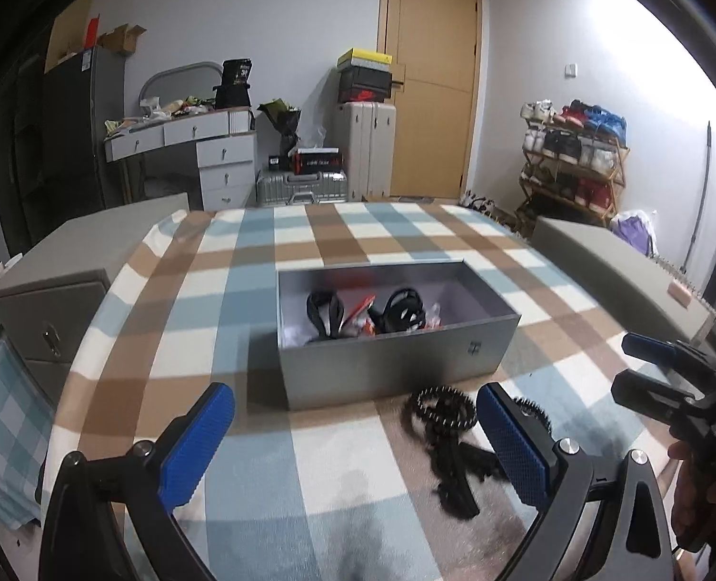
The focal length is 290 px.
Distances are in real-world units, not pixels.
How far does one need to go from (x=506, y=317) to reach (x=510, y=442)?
0.143 meters

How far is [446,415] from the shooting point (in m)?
0.189

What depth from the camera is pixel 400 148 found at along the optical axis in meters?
2.130

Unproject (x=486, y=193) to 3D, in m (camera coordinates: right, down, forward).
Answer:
(1.101, -0.843, 2.261)

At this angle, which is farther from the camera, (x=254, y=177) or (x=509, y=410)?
(x=254, y=177)

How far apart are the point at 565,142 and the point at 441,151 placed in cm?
124.2

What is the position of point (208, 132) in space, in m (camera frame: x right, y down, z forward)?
(-0.819, -0.885, 1.301)

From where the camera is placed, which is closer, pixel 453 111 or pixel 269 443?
pixel 269 443

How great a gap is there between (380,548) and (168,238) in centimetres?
51.9

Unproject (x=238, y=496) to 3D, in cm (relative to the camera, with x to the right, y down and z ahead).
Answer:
(-7.4, 12.6, 13.6)

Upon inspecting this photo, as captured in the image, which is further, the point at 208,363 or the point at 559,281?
the point at 559,281

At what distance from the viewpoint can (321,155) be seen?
4.536 feet

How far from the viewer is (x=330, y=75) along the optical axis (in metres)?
1.675

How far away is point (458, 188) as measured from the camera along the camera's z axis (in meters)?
2.444

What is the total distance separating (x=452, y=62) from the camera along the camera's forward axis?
1772 millimetres

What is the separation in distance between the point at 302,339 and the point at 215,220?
0.372m

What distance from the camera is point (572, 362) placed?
248 mm

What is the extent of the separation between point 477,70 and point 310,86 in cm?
142.6

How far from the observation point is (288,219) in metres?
0.532

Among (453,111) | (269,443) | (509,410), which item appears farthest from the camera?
(453,111)

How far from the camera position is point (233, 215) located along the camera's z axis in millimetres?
537

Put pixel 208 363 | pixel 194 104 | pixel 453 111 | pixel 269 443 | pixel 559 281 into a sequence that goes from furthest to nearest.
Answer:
1. pixel 453 111
2. pixel 194 104
3. pixel 559 281
4. pixel 208 363
5. pixel 269 443

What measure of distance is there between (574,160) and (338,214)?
4.548 feet
